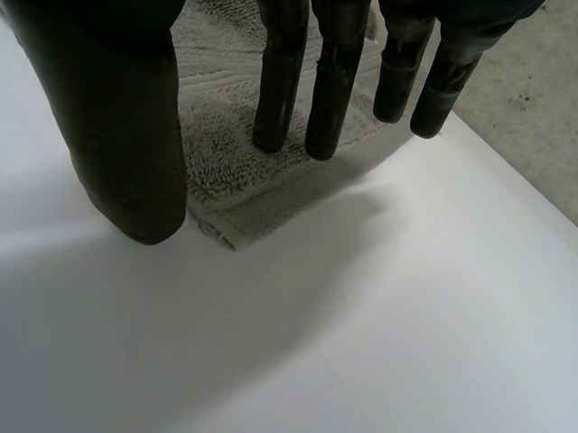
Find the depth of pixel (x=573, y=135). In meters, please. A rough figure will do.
0.48 m

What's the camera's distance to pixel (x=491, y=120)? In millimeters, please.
540 mm

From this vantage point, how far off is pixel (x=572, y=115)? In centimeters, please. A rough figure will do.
48 cm

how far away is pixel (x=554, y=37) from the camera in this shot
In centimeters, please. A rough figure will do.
48 cm

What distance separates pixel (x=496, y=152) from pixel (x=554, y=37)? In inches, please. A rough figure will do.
6 in

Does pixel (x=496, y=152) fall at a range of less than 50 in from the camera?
Yes

